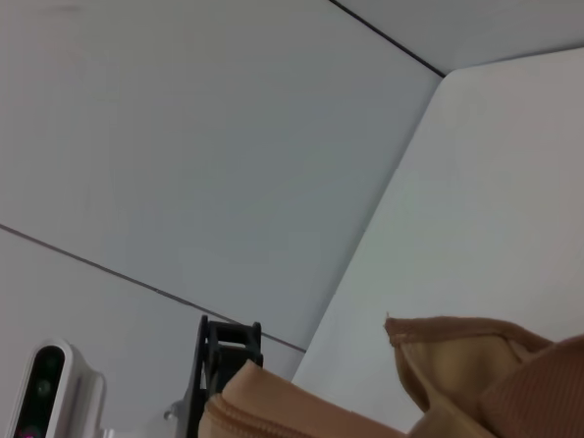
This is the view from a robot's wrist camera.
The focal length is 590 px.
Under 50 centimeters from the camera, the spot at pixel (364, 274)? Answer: No.
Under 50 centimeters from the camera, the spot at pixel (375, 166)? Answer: No.
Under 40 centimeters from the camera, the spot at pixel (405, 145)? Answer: No.
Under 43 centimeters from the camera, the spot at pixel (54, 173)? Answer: No.
